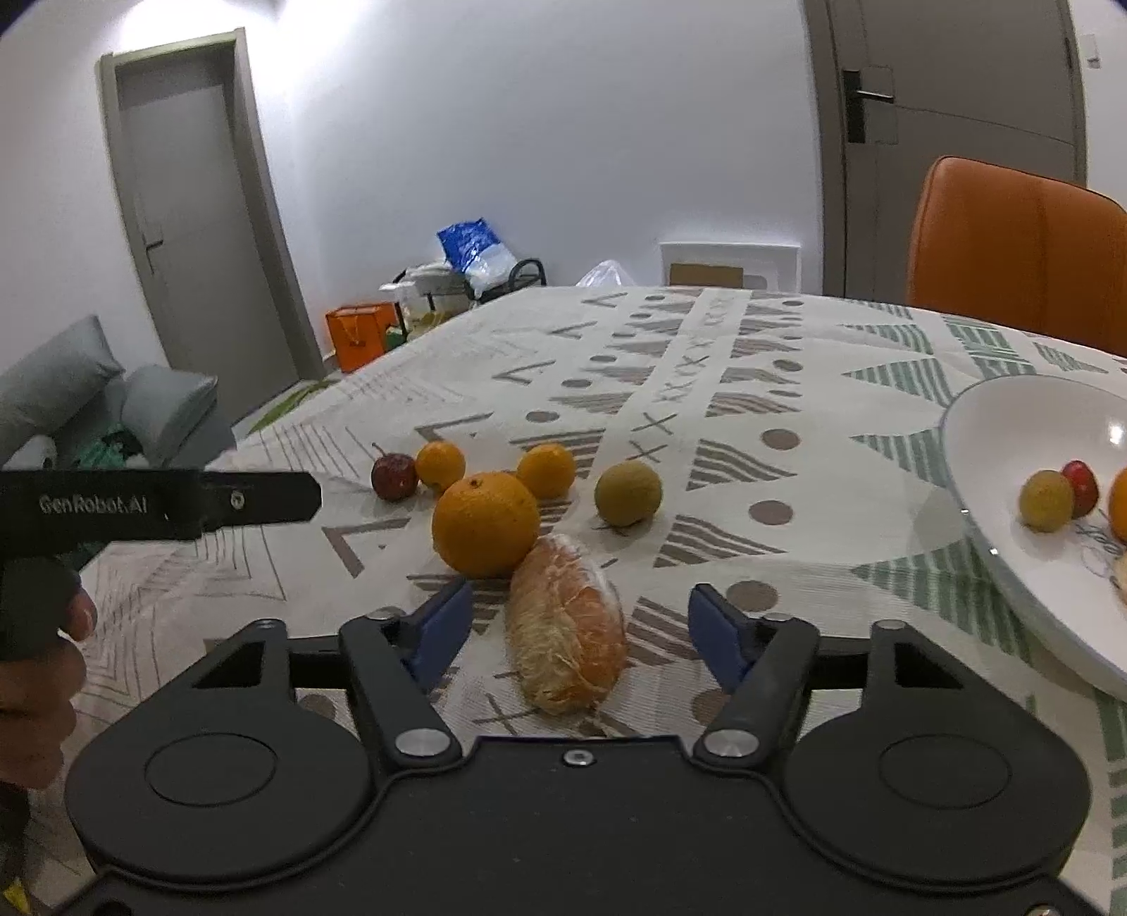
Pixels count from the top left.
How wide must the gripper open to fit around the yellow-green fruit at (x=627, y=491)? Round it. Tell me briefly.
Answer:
Edge to edge, the yellow-green fruit at (x=627, y=491) spans 3 cm.
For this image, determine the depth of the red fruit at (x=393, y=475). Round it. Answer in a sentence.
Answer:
The image puts the red fruit at (x=393, y=475) at a depth of 25 cm.
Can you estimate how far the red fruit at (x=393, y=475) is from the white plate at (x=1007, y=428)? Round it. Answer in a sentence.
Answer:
The straight-line distance between the white plate at (x=1007, y=428) and the red fruit at (x=393, y=475) is 30 cm.
